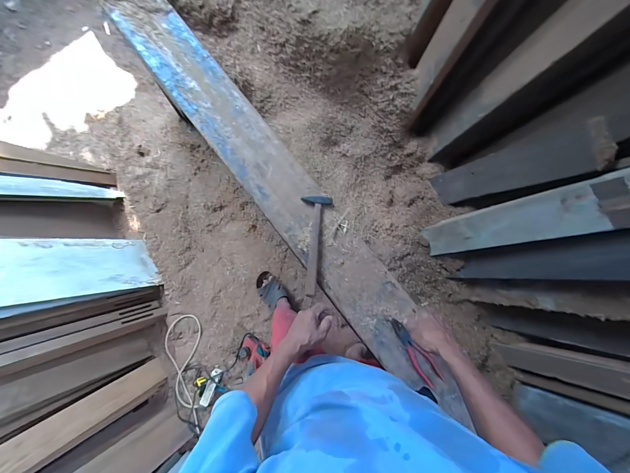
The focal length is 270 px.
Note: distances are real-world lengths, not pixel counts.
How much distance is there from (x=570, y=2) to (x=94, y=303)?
173.7cm

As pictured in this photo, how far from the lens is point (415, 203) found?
45.25 inches

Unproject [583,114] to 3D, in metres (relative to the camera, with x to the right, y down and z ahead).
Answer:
(0.616, -0.279, 0.626)

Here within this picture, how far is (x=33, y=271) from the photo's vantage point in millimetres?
971

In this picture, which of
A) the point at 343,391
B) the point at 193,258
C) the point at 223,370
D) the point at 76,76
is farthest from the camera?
the point at 76,76

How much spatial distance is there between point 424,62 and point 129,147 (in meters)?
1.55

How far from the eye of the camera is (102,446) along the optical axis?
3.425 ft

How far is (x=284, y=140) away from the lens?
113.2cm

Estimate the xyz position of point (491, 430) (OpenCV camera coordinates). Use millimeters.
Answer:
(278, 305, 431)

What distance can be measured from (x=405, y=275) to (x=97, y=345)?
131.3 cm

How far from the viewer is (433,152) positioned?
1.08m

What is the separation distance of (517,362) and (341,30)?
1.42m

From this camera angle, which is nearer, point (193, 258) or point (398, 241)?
point (398, 241)

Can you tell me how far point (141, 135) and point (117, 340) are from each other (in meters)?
1.09

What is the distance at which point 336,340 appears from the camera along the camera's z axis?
130.6 centimetres

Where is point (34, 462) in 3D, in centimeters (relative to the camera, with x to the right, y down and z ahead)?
(-89.1, 71.9, 86.9)

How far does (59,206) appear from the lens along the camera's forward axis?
1.26 meters

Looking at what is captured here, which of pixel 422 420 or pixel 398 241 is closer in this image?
pixel 422 420

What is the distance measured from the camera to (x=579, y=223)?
682mm

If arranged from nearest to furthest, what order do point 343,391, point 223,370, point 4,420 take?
point 343,391 < point 4,420 < point 223,370

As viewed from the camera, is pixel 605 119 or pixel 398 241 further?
pixel 398 241

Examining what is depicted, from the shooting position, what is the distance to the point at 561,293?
2.788 feet

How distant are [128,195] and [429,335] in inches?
62.85
